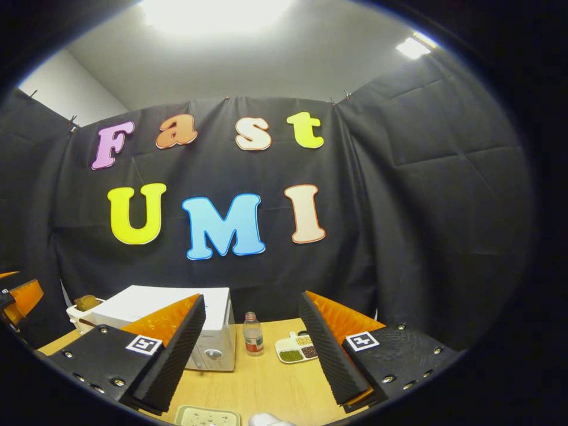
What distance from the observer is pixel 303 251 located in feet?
3.16

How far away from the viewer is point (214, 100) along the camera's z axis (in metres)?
1.04

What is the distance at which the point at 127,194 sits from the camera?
2.229 ft

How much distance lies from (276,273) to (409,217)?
76.8cm

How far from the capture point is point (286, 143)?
43.48 inches

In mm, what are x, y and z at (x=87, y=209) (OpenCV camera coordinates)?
(-905, -27, 532)

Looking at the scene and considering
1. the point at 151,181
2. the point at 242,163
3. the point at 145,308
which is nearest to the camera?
the point at 145,308

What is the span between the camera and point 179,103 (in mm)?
943

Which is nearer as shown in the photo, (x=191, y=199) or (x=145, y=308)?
(x=145, y=308)

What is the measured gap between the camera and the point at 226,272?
0.85 meters

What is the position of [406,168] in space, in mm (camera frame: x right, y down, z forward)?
(668, -264, 849)

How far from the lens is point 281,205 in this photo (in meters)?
1.00

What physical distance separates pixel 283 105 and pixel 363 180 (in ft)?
2.75

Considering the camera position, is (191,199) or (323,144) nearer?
(191,199)

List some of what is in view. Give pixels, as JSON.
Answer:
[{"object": "rigid microwave", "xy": [162, 302]}]

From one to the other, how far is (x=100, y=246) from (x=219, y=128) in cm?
99.5

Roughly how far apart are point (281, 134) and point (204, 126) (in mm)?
485

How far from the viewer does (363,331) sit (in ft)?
0.27
